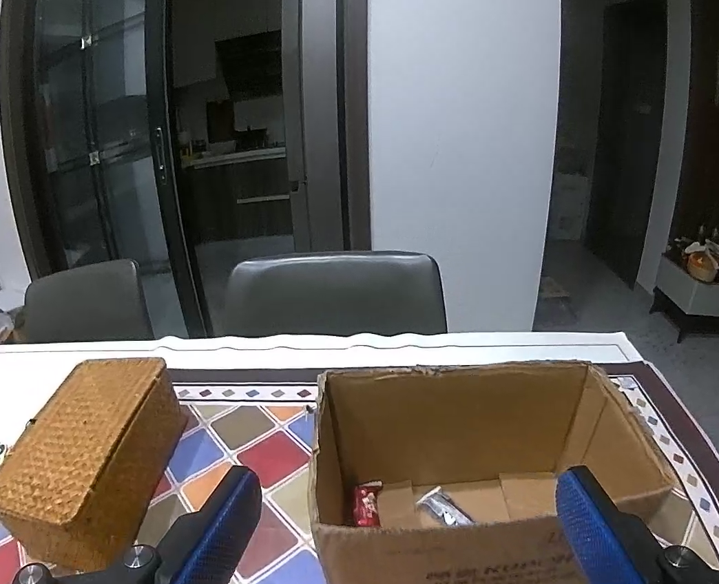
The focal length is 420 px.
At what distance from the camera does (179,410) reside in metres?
0.490

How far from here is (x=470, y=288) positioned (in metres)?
1.448

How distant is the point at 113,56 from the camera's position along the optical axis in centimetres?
125.1

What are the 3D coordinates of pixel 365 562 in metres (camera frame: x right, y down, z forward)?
(0.000, 0.155, 0.210)

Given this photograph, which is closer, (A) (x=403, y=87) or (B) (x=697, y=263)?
(A) (x=403, y=87)

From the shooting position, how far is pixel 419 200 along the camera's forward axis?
132.8 cm

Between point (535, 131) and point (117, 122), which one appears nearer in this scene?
point (535, 131)

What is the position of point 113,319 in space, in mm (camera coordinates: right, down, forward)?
(-529, 40, 799)

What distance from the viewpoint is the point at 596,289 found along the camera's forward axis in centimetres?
246.1

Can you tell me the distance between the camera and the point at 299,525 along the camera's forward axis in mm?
358

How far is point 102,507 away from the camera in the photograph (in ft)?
0.994

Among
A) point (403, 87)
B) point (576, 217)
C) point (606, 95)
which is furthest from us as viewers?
point (576, 217)

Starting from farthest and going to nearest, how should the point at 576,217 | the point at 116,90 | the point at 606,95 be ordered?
1. the point at 576,217
2. the point at 606,95
3. the point at 116,90

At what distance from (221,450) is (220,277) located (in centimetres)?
245.5

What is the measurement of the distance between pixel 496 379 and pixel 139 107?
1.602 m

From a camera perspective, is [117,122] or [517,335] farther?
[117,122]

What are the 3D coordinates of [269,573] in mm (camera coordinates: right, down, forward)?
(-88, 244, 310)

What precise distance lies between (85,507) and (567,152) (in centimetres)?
370.5

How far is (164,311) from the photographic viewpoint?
67.95 inches

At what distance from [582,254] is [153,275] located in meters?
2.986

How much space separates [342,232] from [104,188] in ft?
3.337

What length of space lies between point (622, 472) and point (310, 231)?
148.8 centimetres

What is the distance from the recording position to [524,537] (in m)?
0.200
